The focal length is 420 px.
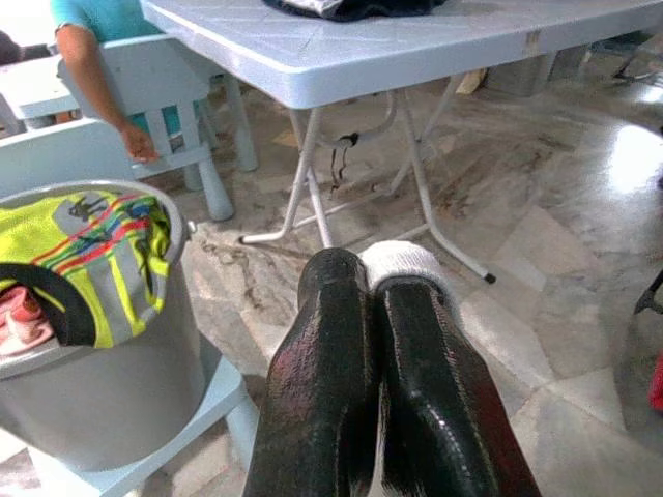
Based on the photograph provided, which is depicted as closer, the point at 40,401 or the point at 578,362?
the point at 40,401

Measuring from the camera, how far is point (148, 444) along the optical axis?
552 mm

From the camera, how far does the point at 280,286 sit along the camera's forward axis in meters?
1.18

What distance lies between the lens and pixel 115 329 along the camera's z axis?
0.35 meters

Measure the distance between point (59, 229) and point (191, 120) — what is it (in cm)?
85.9

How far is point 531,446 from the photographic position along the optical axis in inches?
32.81

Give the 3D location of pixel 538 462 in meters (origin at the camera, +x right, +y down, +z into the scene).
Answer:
(0.400, 0.421, 0.814)

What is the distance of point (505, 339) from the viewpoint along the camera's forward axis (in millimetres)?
1024

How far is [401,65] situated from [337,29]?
0.14m

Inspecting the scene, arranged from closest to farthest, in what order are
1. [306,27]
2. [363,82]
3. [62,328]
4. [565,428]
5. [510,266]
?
[62,328]
[363,82]
[306,27]
[565,428]
[510,266]

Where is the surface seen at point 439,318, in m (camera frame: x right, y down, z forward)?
(0.018, 0.012, 0.072)

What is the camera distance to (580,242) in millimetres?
1289

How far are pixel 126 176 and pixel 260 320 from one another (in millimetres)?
546

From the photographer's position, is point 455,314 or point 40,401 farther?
point 40,401

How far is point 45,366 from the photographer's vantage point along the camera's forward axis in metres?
0.39

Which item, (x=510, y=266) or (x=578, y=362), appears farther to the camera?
(x=510, y=266)

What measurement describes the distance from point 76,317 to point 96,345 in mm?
29

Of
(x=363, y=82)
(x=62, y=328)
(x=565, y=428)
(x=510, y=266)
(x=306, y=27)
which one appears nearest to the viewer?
(x=62, y=328)

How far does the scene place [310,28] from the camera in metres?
0.58

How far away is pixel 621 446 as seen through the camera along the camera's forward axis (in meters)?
0.83

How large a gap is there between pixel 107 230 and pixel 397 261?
405mm

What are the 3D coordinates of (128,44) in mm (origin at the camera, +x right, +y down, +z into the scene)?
(-481, -478, 988)

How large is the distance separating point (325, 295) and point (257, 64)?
1.571ft
